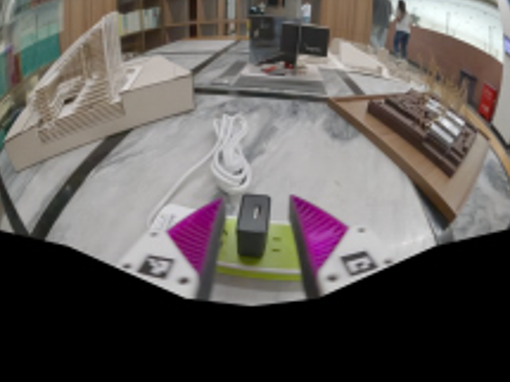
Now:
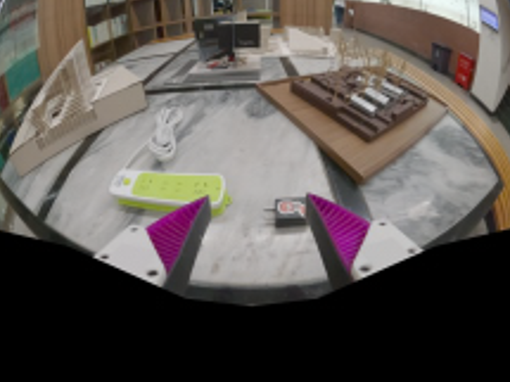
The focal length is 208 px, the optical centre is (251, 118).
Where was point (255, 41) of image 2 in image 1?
[322, 48]
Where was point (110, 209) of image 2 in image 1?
hidden
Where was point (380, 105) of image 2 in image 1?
[454, 137]
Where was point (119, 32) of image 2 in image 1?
[151, 24]
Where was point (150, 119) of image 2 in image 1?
[200, 126]
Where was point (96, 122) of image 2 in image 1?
[123, 119]
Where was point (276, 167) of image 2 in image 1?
[381, 207]
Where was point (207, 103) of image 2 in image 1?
[274, 114]
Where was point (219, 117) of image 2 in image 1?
[295, 135]
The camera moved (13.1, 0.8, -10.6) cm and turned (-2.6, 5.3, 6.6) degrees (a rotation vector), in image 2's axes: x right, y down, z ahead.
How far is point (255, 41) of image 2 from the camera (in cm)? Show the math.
Match in image 1: (322, 48)
Lens distortion: too large to triangulate
Depth by eye ≈ 73.3 cm
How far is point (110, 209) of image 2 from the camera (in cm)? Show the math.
Match in image 1: hidden, so can't triangulate
Depth by eye ≈ 26.4 cm
